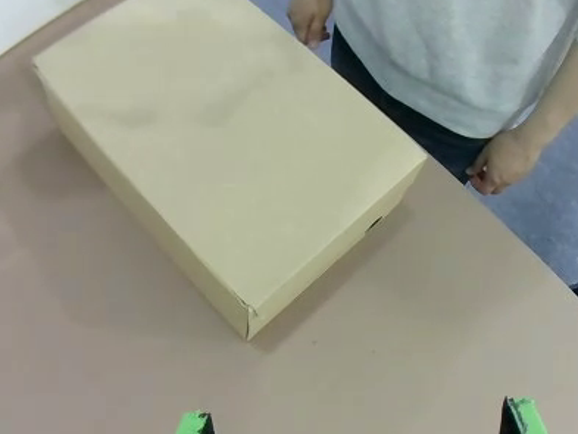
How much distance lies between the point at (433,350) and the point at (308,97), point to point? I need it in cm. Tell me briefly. Between the point at (433,350) and the point at (308,97), the distance is 26.0 centimetres.
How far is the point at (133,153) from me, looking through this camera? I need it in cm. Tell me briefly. From where the picture was taken, the point at (133,153) is about 43.2 centimetres away.
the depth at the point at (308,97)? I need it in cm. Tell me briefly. Seen from the camera, the point at (308,97) lies at a depth of 45.5 centimetres.
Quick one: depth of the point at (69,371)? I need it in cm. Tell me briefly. The point at (69,371) has a depth from the camera of 47.0 centimetres.
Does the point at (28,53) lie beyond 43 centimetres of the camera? yes
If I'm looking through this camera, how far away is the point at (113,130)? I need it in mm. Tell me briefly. Seen from the camera, the point at (113,130) lies at a depth of 440 millimetres.
